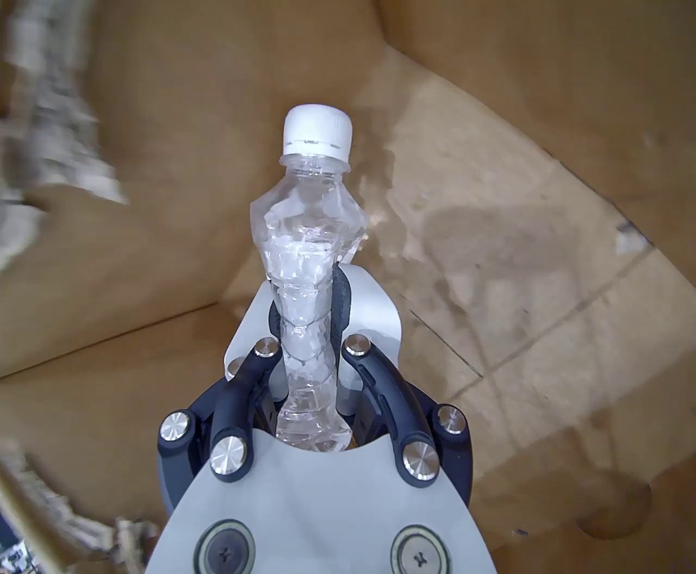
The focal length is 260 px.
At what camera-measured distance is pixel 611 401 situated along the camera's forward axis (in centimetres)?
14.1
